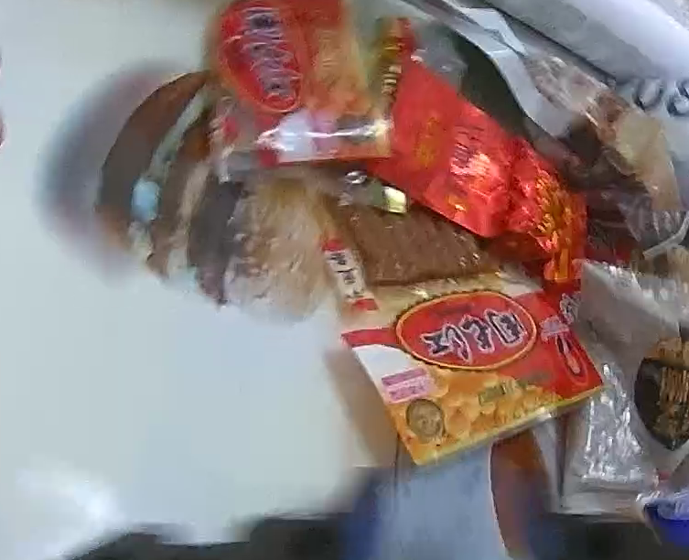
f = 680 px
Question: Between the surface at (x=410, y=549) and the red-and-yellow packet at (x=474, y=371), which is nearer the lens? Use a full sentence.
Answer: In the depth comparison of the red-and-yellow packet at (x=474, y=371) and the surface at (x=410, y=549), the closer one is the surface at (x=410, y=549).

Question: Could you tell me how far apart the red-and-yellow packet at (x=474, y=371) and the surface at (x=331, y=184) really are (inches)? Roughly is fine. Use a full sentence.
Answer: The red-and-yellow packet at (x=474, y=371) and the surface at (x=331, y=184) sit about 3 inches from each other.

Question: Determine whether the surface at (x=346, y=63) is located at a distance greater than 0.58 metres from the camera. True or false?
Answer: false

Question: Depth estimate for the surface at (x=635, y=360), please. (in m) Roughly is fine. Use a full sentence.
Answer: Along the camera's viewing axis, the surface at (x=635, y=360) is 0.23 metres out.

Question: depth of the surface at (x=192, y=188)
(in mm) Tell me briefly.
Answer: The surface at (x=192, y=188) sits 208 millimetres from the camera.

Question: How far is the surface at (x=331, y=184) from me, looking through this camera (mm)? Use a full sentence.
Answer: Looking through the camera, the surface at (x=331, y=184) is about 230 millimetres away.

